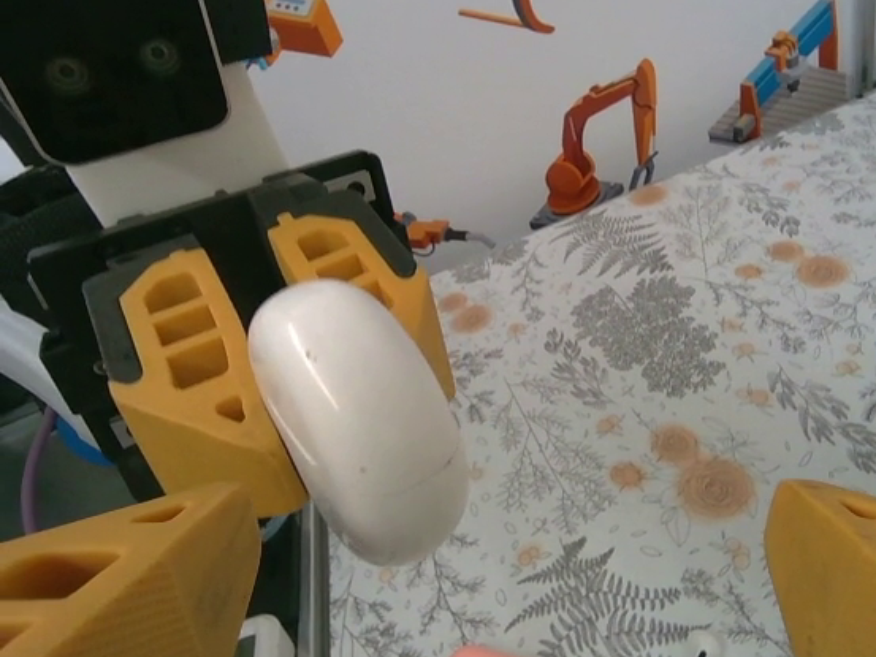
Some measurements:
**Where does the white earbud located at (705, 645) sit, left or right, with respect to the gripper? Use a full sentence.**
To reach the white earbud located at (705, 645), the hand has to go right.

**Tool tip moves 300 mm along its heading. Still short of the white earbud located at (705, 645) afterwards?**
No.

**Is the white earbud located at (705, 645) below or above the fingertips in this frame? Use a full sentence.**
The white earbud located at (705, 645) appears below the fingertips in the frame.

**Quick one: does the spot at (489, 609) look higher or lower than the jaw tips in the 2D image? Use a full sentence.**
The spot at (489, 609) is lower in the 2D image.

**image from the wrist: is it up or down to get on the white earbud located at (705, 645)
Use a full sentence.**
Seen from the hand camera, aiming at the white earbud located at (705, 645) calls for a shift down.

